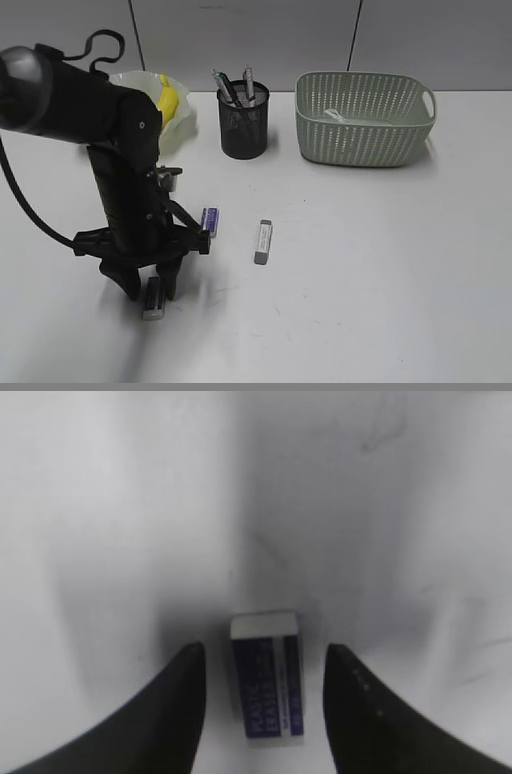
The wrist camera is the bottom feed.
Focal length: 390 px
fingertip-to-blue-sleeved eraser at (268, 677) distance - 0.004 m
